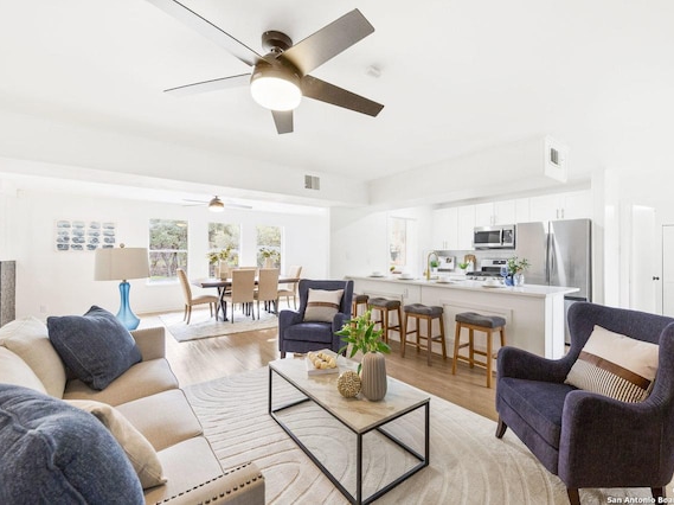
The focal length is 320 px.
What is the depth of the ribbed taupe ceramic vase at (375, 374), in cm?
184.4
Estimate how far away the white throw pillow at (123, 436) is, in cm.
106.2
